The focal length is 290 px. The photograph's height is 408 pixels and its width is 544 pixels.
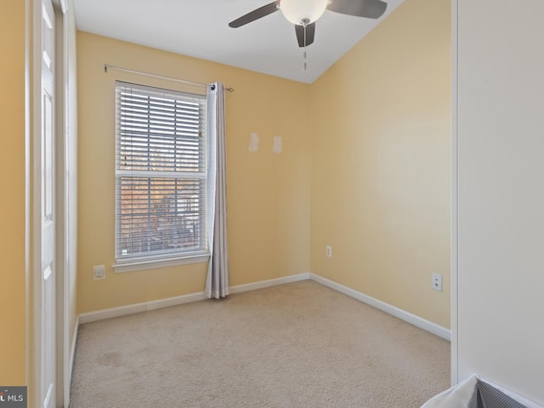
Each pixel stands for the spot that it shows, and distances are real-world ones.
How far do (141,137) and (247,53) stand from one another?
135 cm

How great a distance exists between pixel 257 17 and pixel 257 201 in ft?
6.14

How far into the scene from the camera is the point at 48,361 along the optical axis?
1.25 metres

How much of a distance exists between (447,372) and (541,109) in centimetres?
172

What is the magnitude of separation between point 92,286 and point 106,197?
2.55 ft

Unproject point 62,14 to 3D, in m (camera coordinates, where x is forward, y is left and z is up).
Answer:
(1.43, 1.04, 0.94)

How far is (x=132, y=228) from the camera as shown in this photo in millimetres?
2693

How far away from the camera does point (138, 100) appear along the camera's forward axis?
2686 millimetres

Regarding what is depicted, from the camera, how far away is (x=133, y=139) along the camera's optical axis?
268cm

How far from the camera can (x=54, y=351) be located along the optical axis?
4.51ft

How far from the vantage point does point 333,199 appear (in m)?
3.39

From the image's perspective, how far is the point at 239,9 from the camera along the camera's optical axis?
7.82 ft

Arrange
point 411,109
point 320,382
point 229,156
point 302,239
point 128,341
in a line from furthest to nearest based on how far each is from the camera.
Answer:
point 302,239 > point 229,156 > point 411,109 > point 128,341 > point 320,382

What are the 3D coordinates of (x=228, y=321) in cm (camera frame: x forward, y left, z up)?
(252, 37, -102)

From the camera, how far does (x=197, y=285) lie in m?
3.00

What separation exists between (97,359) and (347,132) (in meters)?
2.97

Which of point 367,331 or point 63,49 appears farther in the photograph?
point 367,331

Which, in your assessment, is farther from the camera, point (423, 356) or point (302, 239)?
point (302, 239)

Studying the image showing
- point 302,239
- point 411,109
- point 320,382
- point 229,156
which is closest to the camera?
point 320,382

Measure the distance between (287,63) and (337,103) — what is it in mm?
706

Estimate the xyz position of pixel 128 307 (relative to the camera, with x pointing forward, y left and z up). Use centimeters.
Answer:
(265, 131, -94)

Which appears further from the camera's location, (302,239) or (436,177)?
(302,239)

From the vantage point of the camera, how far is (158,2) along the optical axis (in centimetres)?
223
